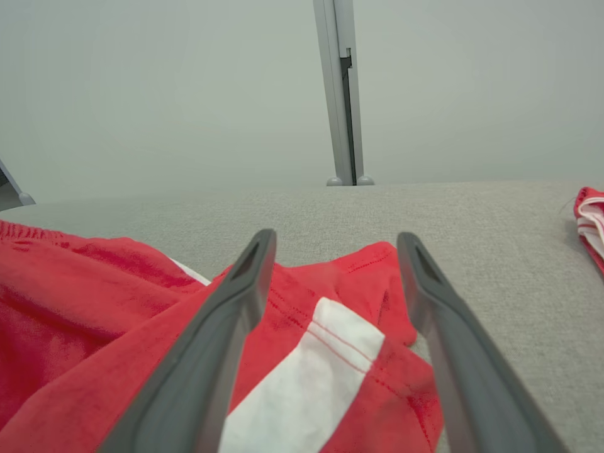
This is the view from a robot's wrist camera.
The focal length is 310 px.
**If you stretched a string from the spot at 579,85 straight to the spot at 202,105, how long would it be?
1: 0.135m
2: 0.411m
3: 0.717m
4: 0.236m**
3

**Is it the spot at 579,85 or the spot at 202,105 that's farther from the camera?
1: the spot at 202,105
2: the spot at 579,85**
1

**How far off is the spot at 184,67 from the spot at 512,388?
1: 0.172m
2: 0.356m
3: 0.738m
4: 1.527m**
3

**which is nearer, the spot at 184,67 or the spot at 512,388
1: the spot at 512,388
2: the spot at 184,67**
1

